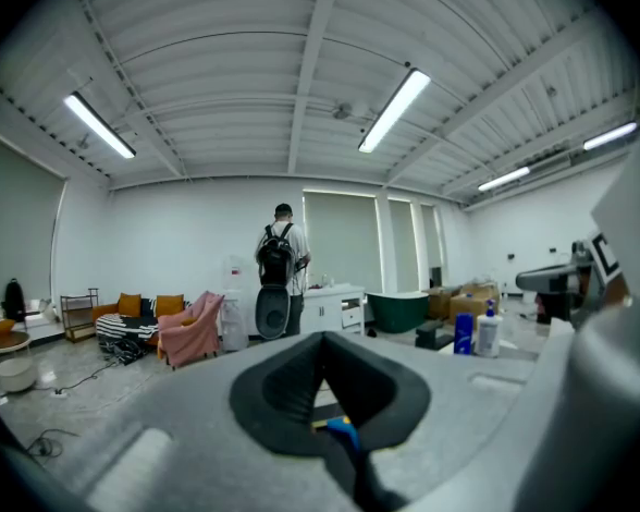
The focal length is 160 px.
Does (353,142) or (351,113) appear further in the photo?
(353,142)

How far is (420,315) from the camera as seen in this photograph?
8.067 ft

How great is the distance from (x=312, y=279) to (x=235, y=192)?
1971mm

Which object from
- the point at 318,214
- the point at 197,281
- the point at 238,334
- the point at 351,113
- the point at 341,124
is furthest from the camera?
the point at 318,214

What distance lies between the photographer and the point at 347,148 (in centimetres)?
219.7

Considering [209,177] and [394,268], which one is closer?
[209,177]

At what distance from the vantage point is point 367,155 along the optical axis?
235.5 cm

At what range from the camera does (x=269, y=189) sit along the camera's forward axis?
2615mm

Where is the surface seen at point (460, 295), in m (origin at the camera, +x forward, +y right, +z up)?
(2.244, 2.367, -0.682)

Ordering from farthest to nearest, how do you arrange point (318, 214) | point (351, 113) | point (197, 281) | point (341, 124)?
point (318, 214) → point (197, 281) → point (341, 124) → point (351, 113)

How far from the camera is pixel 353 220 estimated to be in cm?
305.9

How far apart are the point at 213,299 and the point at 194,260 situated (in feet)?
3.446

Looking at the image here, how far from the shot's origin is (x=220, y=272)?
229.3 centimetres

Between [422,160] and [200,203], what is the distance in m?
3.902

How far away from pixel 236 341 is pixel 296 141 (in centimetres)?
271.0

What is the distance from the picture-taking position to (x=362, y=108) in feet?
4.023

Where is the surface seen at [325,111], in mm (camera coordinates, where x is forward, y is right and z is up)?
(1506, 74, 1647)

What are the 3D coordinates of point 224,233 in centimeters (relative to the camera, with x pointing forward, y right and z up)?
(236.1, -150.3, 34.8)

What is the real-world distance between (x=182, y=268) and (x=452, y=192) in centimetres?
598.9

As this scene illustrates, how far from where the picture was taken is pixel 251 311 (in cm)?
227.6

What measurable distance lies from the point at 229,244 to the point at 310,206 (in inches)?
59.99

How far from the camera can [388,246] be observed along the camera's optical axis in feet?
10.091

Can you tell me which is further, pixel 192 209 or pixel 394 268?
pixel 394 268
